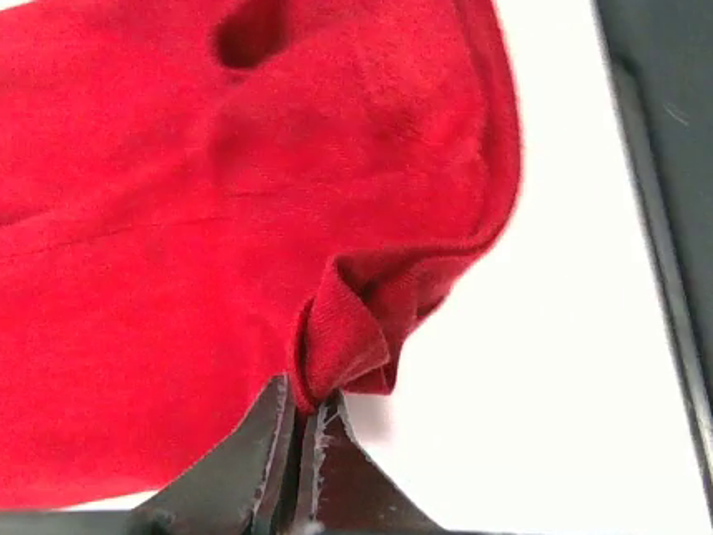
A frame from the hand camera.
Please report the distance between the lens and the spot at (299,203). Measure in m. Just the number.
0.239
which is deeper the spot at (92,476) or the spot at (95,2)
spot at (95,2)
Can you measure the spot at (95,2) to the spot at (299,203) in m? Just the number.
0.128
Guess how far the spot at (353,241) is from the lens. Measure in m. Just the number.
0.225
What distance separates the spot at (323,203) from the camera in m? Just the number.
0.236
